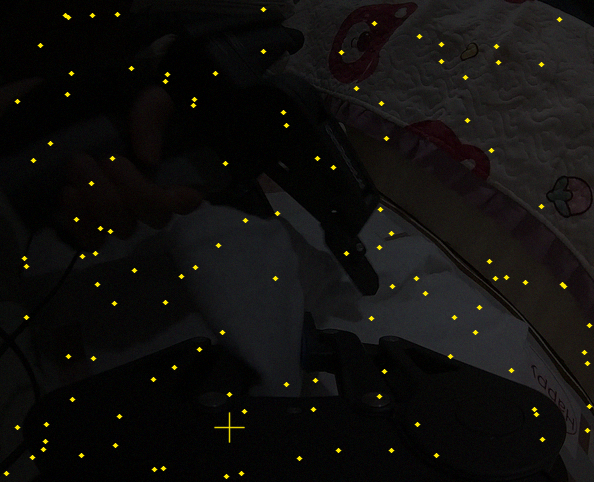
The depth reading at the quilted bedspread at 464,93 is 13 inches.
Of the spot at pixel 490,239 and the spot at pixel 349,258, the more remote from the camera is the spot at pixel 490,239.
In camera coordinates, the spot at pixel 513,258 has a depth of 13 inches.
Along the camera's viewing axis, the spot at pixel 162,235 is 10 inches out.
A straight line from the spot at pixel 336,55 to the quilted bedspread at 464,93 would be 13 inches long.
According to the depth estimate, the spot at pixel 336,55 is 20 inches from the camera.
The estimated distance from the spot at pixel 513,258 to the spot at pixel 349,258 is 14 inches.
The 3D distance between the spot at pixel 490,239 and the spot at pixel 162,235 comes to 18 inches.
